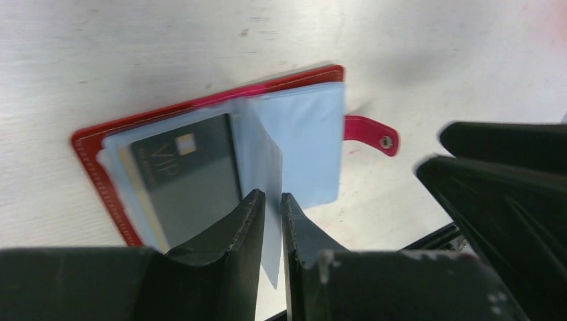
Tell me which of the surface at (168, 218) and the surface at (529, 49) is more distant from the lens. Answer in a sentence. When the surface at (168, 218) and the surface at (529, 49) are compared by camera distance, the farther is the surface at (529, 49).
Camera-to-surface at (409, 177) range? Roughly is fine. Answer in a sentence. Along the camera's viewing axis, the surface at (409, 177) is 33 cm out.
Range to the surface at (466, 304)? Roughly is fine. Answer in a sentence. The picture puts the surface at (466, 304) at a depth of 3 cm.
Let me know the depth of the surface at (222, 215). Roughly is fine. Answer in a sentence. Measured from the camera, the surface at (222, 215) is 19 cm away.
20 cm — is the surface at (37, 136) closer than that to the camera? Yes
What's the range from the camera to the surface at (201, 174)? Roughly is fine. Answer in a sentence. The surface at (201, 174) appears at a camera distance of 17 cm.
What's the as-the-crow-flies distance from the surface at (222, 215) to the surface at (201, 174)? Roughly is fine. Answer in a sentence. Measured point to point, the surface at (222, 215) and the surface at (201, 174) are 4 cm apart.
